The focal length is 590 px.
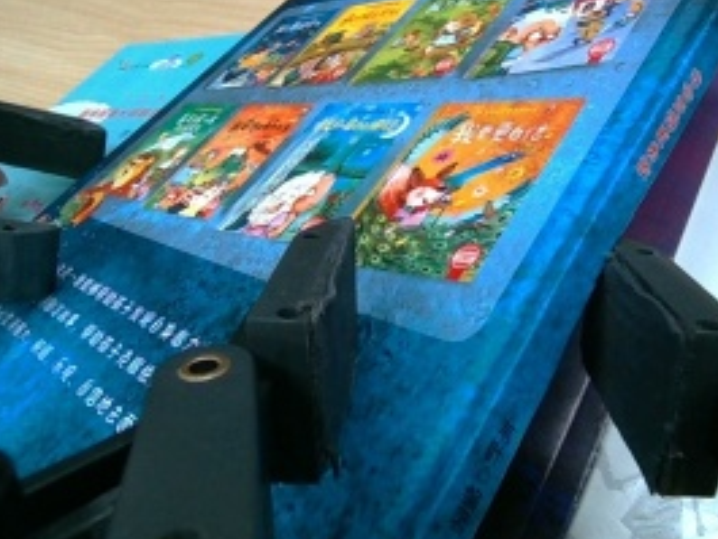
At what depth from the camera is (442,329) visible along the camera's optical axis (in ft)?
0.29

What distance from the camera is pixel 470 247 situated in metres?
0.10

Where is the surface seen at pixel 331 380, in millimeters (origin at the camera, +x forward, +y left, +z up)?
(79, 3, -15)

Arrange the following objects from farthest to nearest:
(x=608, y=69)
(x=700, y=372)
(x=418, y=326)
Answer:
(x=608, y=69) > (x=418, y=326) > (x=700, y=372)

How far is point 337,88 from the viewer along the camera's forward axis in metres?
0.19

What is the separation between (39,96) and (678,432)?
398 millimetres

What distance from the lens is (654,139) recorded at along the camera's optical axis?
0.10 m

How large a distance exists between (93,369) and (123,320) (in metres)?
0.01

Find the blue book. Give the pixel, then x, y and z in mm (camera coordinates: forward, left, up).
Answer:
(394, 134), at (152, -10, 35)

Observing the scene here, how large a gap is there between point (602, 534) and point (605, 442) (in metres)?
0.02

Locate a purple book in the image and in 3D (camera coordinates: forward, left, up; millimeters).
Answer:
(689, 161), at (165, -99, 32)

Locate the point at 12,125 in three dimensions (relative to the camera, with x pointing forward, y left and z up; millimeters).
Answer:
(242, 134, 56)

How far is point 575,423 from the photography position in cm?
12.6

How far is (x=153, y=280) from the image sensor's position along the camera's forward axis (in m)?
0.16

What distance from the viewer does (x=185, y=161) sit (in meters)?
0.20

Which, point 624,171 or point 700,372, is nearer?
point 700,372

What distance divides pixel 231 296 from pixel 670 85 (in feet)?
0.32

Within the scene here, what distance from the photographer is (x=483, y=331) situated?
85 mm

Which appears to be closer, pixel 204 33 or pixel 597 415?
pixel 597 415
